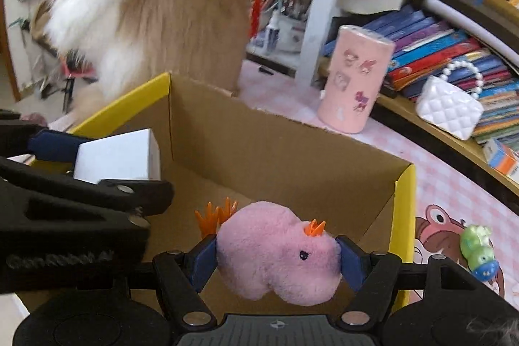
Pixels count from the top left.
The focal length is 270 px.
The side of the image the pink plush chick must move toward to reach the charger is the left.
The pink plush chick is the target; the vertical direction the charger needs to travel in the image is down.
